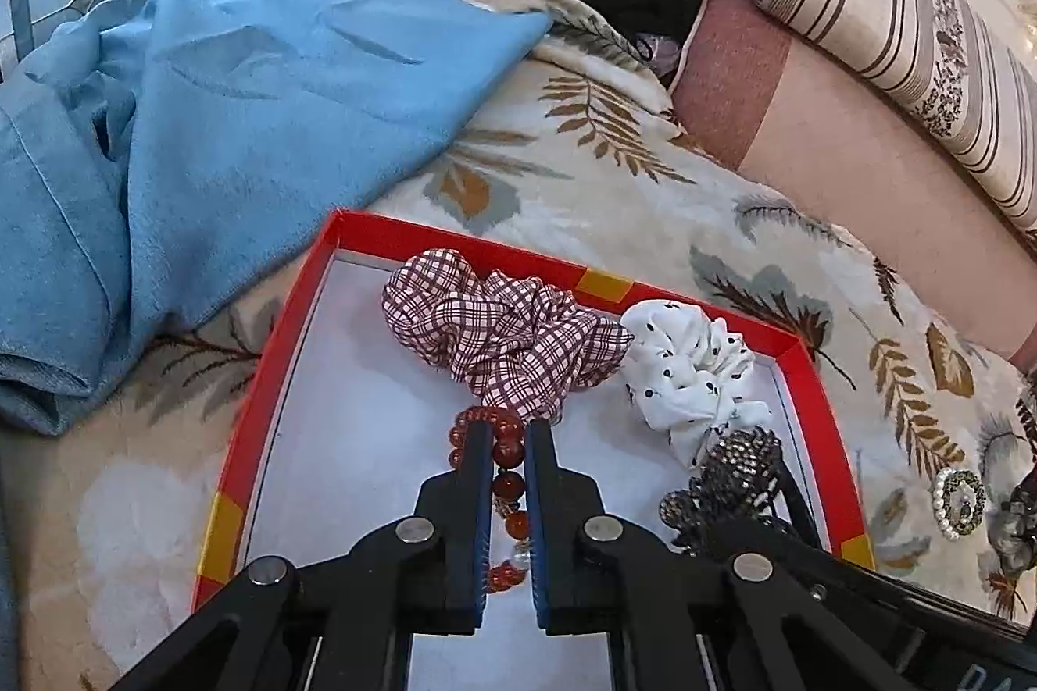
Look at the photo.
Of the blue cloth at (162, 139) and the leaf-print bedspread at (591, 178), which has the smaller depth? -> The blue cloth is closer.
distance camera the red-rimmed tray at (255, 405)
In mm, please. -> 134 millimeters, roughly.
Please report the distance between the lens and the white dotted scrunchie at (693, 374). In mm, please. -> Looks like 189 millimeters.
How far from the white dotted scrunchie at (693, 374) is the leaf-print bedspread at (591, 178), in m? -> approx 0.191 meters
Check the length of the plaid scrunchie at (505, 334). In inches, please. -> Best guess, 3.4 inches.
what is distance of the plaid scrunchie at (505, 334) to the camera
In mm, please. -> Roughly 166 millimeters.
